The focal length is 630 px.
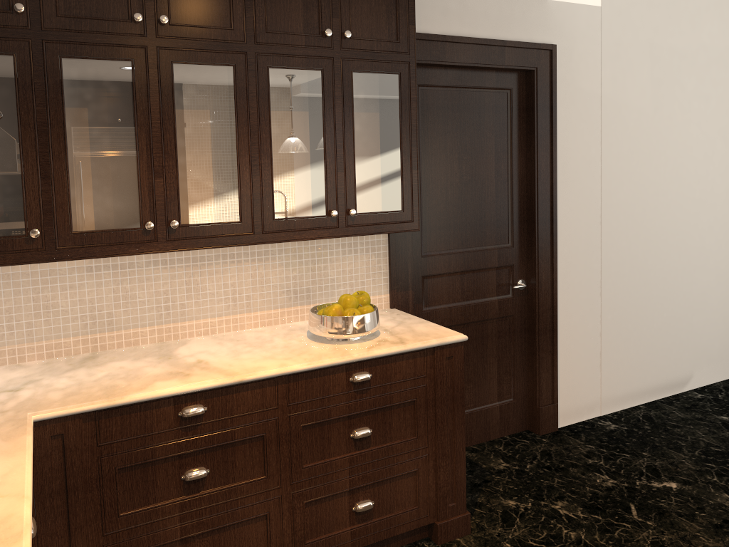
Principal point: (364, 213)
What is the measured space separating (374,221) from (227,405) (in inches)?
40.9

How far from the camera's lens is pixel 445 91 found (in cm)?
348

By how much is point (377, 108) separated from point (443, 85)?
754 millimetres

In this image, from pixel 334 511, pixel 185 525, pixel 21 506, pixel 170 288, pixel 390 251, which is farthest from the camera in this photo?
pixel 390 251

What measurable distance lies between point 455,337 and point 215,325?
3.55 ft

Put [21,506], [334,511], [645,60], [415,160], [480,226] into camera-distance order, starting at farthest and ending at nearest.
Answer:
[645,60], [480,226], [415,160], [334,511], [21,506]

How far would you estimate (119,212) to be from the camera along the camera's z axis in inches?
93.0

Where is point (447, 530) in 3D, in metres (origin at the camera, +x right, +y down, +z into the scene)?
(0.36, 1.39, 2.75)

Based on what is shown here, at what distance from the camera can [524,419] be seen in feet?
12.7

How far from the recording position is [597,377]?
403 centimetres

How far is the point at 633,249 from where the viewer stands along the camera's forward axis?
4.12 meters

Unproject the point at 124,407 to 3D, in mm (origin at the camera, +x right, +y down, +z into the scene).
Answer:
(-809, 652, 2116)

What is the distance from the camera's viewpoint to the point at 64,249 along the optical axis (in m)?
2.28

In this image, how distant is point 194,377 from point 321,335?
1.89 ft

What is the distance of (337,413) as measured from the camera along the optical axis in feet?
8.17

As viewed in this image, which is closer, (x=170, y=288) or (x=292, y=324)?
(x=170, y=288)

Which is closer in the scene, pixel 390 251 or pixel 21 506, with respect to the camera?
pixel 21 506

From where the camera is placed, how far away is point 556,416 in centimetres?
385

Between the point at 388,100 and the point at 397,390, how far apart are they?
128 cm

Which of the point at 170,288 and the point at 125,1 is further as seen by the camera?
the point at 170,288

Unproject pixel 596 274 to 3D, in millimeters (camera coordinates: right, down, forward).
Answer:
(1466, 382, 3975)

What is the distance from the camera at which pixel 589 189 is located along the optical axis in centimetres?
391

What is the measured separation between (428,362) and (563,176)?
5.54ft
